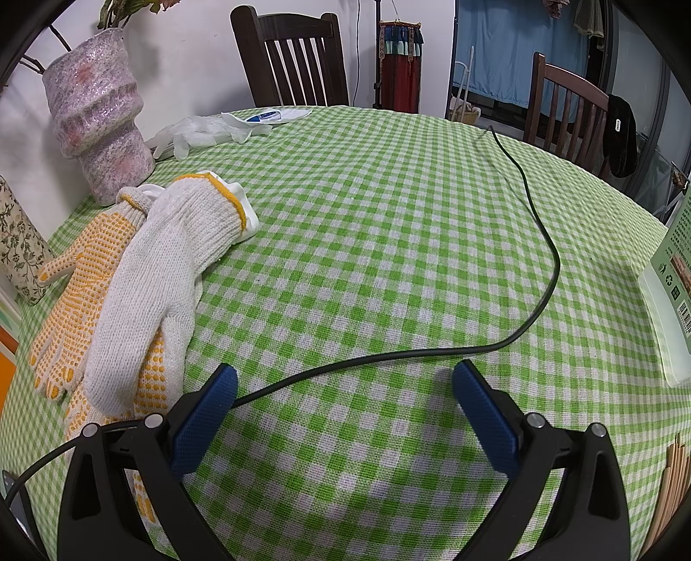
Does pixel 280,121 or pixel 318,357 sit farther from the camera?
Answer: Depth comparison of pixel 280,121 and pixel 318,357: the farther is pixel 280,121.
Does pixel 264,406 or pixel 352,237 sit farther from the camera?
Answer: Depth comparison of pixel 264,406 and pixel 352,237: the farther is pixel 352,237.
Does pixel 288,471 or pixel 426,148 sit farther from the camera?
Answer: Depth comparison of pixel 288,471 and pixel 426,148: the farther is pixel 426,148.
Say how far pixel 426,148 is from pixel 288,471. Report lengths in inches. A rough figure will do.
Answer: The segment joining pixel 426,148 and pixel 288,471 has a length of 12 inches.
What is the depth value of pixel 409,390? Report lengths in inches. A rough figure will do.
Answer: The camera sees pixel 409,390 at a depth of 4 inches.
